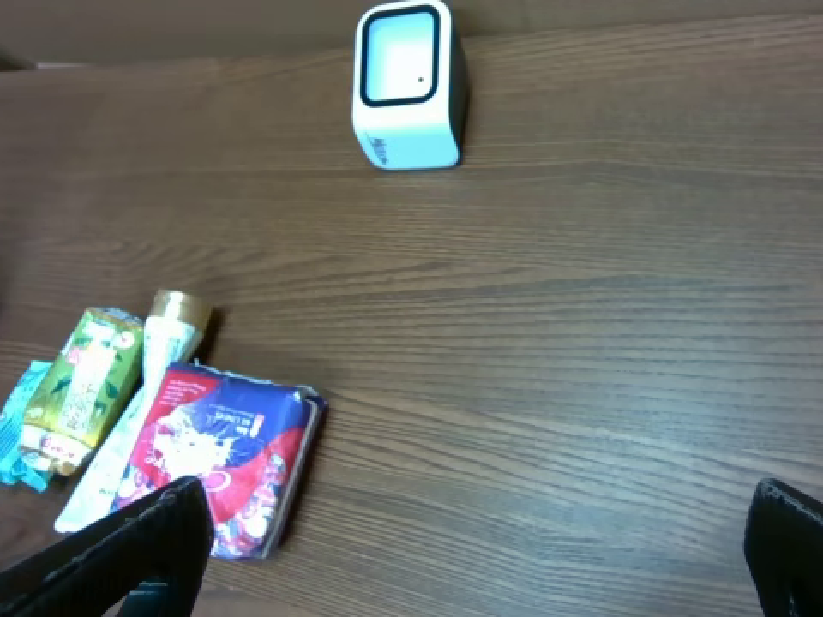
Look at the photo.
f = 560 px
can u tell if the scanner at pixel column 407, row 86 is left or right of gripper
Format: JSON
Answer:
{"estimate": "left"}
How far left or right should I steer the arm to line up with the pouch at pixel column 225, row 453? (Unit: centimetres) Round it. Format: JSON Use signs: + is left.
Answer:
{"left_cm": 18}
How far is the pouch at pixel column 225, row 453 beyond where the jaws currently end, along the gripper axis? (Unit: centimetres) Round it. Format: JSON
Answer:
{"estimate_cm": 24}
